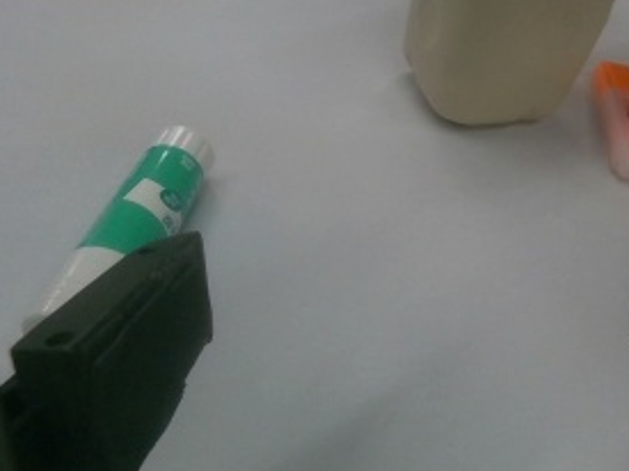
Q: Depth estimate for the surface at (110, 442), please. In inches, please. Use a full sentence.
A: The surface at (110, 442) has a depth from the camera of 2.6 inches.
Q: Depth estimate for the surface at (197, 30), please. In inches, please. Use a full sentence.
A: The surface at (197, 30) has a depth from the camera of 13.0 inches.
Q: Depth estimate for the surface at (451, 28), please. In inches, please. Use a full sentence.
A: The surface at (451, 28) has a depth from the camera of 8.9 inches.
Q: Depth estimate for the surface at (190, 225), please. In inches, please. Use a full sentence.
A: The surface at (190, 225) has a depth from the camera of 8.2 inches.
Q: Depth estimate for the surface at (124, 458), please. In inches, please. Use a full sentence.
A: The surface at (124, 458) has a depth from the camera of 2.7 inches.
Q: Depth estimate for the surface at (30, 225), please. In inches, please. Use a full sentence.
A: The surface at (30, 225) has a depth from the camera of 8.1 inches.
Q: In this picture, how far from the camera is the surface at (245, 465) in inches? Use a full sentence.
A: Measured from the camera, the surface at (245, 465) is 5.6 inches away.
